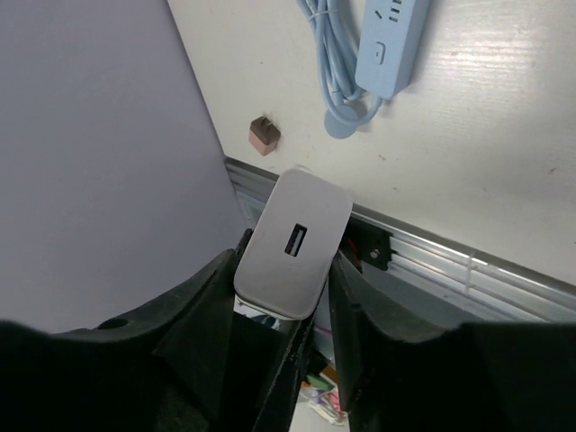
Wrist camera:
Q: Less than 100 centimetres from the camera: is that where the point at 31,145 is?
A: Yes
Q: distance camera the point at 293,153
(in cm) Digits only.
A: 52.9
Q: For this image, determine the depth of the point at 279,256. (in cm) Digits only.
A: 13.0
Q: Can you tell how far the point at 389,131 is from the camera (cm)? Digits only.
A: 37.4
Q: Range to the point at 94,240 (cm)? Digits only.
A: 59.8
